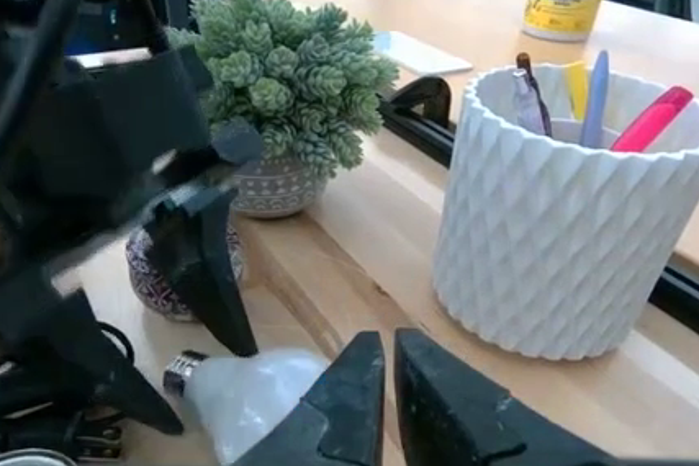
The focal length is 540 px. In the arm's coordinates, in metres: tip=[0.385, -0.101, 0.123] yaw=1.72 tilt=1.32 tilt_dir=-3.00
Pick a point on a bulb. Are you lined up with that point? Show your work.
Bulb: at (266, 386)
Going straight down, the gripper lands: below the picture
Gap right in the picture ≈ -0.037 m
Gap up in the picture ≈ 0.061 m
Picture right, in the arm's axes = (cos(yaw), sin(yaw)) = (cos(1.72), sin(1.72)) = (-0.149, 0.989)
Picture up, in the arm's axes = (-sin(yaw), cos(yaw)) = (-0.989, -0.149)
Move = gap right × picture right + gap up × picture up = -0.037 × (-0.149, 0.989) + 0.061 × (-0.989, -0.149) = (-0.055, -0.046) m
New position = tip + move = (0.385, -0.101) + (-0.055, -0.046) = (0.330, -0.147) m
Length of the move = √((-0.055)² + (-0.046)²) = 0.072 m
Lined up (within 0.02 m)? 0.072 ≥ 0.02, so no
